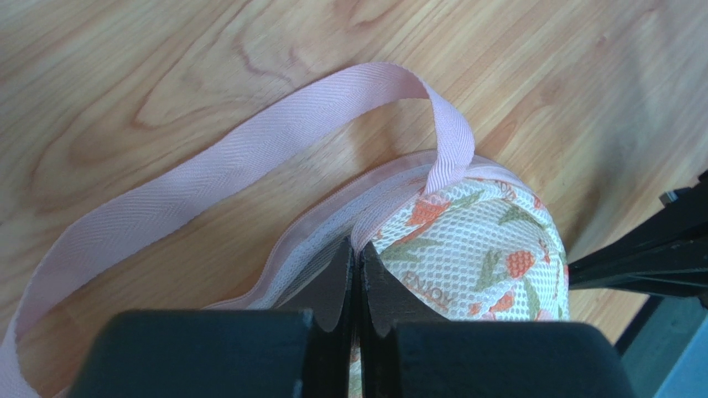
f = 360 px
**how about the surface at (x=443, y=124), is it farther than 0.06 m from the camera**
Yes

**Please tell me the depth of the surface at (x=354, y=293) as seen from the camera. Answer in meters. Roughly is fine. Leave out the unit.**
0.09

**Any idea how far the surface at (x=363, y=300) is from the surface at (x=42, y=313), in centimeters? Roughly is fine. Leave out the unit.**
11

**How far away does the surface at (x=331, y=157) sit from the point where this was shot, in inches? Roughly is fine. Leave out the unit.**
6

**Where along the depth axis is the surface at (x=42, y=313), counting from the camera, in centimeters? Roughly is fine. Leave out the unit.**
11

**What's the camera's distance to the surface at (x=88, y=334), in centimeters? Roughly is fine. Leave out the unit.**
12

